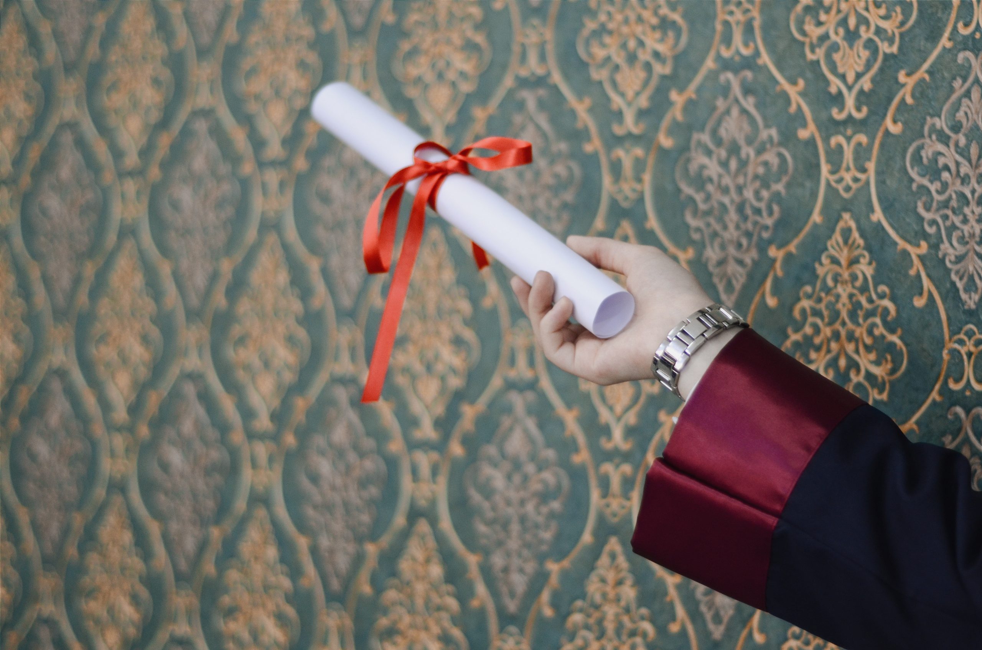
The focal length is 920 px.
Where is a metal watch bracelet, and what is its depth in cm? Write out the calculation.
Position in the image: (690, 342)
Edge pixels: (655, 376), (729, 307)
Apparent size = √((729 - 655)² + (376 - 307)²) = 101 px
Actual size ≈ 5.4 cm
Depth = focal length · actual size / apparent size = 920 · 5.4 / 101 = 49.2 cm
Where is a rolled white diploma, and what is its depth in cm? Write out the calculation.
Position in the image: (476, 211)
Edge pixels: (317, 93), (626, 323)
Apparent size = √((626 - 317)² + (323 - 93)²) = 385 px
Actual size ≈ 22.7 cm
Depth = focal length · actual size / apparent size = 920 · 22.7 / 385 = 54.2 cm
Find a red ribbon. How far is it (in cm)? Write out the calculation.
Position in the image: (414, 232)
Edge pixels: (361, 401), (485, 137)
Apparent size = √((485 - 361)² + (401 - 137)²) = 292 px
Actual size ≈ 17.8 cm
Depth = focal length · actual size / apparent size = 920 · 17.8 / 292 = 56.1 cm
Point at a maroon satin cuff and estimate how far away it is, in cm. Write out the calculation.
Position in the image: (735, 465)
Edge pixels: (684, 575), (786, 355)
Apparent size = √((786 - 684)² + (575 - 355)²) = 242 px
Actual size ≈ 11.7 cm
Depth = focal length · actual size / apparent size = 920 · 11.7 / 242 = 44.5 cm
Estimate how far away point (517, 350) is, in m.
0.719
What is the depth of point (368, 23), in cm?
74.1
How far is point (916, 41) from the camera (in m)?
0.629
